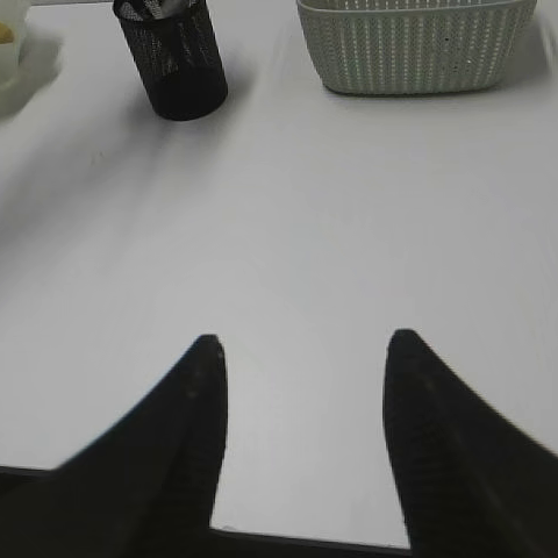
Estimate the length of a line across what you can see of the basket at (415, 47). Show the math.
Physical size ≈ 16.7 cm
Opposite edges: (307, 48), (513, 48)
Apparent size = 513 - 307 = 206 px
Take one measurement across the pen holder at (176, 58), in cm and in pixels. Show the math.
Physical size ≈ 7.0 cm
Opposite edges: (136, 64), (215, 43)
Apparent size = √((215 - 136)² + (64 - 43)²) = 82 px
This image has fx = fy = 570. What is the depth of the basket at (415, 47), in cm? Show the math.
Distance from the camera = focal length · physical size / apparent size = 570 · 16.7 / 206 = 46.2 cm
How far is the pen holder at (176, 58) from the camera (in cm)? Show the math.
Distance from the camera = focal length · physical size / apparent size = 570 · 7.0 / 82 = 48.7 cm
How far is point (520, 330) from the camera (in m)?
0.36
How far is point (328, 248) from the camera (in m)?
0.42
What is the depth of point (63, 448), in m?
0.35
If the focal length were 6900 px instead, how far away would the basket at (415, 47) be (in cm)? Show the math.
Distance from the camera = focal length · physical size / apparent size = 6900 · 16.7 / 206 = 559.4 cm
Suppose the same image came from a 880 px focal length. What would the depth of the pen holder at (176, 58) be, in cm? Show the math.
Distance from the camera = focal length · physical size / apparent size = 880 · 7.0 / 82 = 75.1 cm
